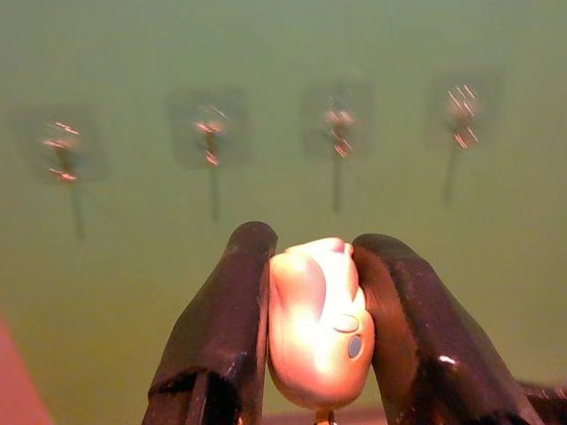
> distance from camera to the pale key fob located at (316, 323)? Measure in cm. Answer in a sentence.
The estimated depth of the pale key fob located at (316, 323) from the camera is 7.3 centimeters.
> Kindly provide the distance between the pale key fob located at (316, 323) and the spot at (49, 204). Measure in cm. Answer in a sentence.
The 3D distance between the pale key fob located at (316, 323) and the spot at (49, 204) comes to 24.0 centimeters.
> Give the depth of the spot at (323, 312) relative to the camera. Measure in cm. Answer in a sentence.
The distance from the camera to the spot at (323, 312) is 7.5 centimeters.
> How far is the spot at (171, 25) from where the picture was taken? Measure in cm. Answer in a sentence.
In this image, the depth of the spot at (171, 25) is roughly 20.1 centimeters.
> Depth to the spot at (49, 204), please. Measure in cm. Answer in a sentence.
As far as I can tell, the spot at (49, 204) is 24.2 centimeters from the camera.
> The spot at (256, 332) from the spot at (432, 286), distance? Measure in cm. Answer in a sentence.
distance from the spot at (256, 332) to the spot at (432, 286) is roughly 3.4 centimeters
> Could you estimate how far the spot at (282, 367) is from the camera? Measure in cm. Answer in a sentence.
The camera is separated from the spot at (282, 367) by 7.2 centimeters.
